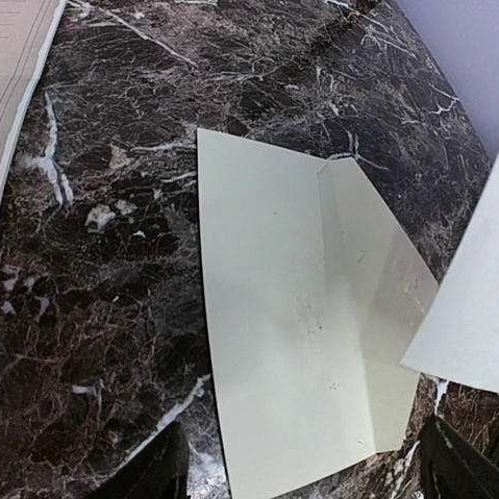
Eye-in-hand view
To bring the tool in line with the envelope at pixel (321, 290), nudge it right.
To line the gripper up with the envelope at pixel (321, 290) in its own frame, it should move 1.2 centimeters right and 3.0 centimeters down.
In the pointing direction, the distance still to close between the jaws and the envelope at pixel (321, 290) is 13.7 centimeters.
